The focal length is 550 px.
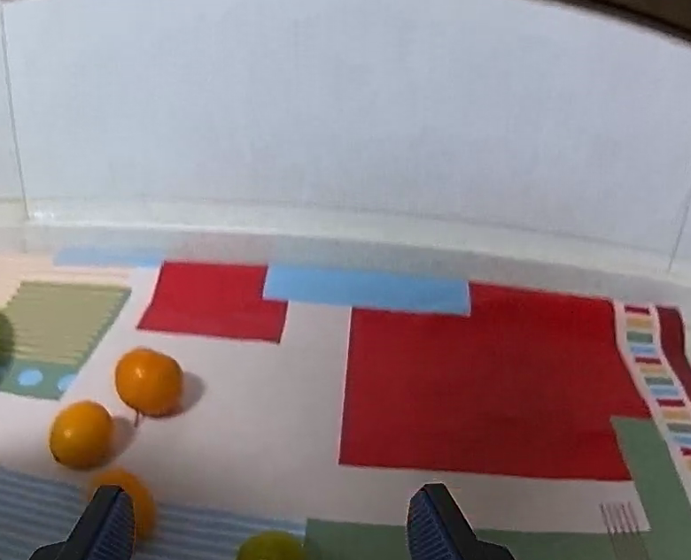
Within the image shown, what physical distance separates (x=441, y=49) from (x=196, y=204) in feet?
0.74

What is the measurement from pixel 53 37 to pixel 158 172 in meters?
0.15

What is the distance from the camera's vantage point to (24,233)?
0.43 meters

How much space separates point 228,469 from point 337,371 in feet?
0.34

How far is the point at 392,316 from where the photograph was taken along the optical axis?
0.39 meters

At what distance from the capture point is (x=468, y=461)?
279 mm

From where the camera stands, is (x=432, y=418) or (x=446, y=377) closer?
(x=432, y=418)

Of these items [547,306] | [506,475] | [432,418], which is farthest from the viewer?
[547,306]

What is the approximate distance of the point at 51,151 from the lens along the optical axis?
0.41m

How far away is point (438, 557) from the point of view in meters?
0.10

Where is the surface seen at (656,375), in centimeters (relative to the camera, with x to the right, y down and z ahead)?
(23.8, 6.4, 36.1)

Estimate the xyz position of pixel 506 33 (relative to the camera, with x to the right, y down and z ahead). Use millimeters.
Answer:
(120, -180, 358)

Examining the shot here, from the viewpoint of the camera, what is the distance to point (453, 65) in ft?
1.22

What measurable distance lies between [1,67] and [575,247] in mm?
501

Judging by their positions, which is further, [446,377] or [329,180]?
[329,180]

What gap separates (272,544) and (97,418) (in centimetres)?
11.4

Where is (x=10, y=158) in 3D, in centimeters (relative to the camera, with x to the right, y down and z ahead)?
(-28.9, -11.6, 40.8)

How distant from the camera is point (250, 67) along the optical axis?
0.38 m

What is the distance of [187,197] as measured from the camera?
426 millimetres

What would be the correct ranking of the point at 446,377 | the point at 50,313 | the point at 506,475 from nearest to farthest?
the point at 506,475
the point at 446,377
the point at 50,313

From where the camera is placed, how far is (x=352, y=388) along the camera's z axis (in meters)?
0.33

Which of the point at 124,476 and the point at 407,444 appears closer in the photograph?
the point at 124,476

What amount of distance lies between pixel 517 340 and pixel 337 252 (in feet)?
0.50
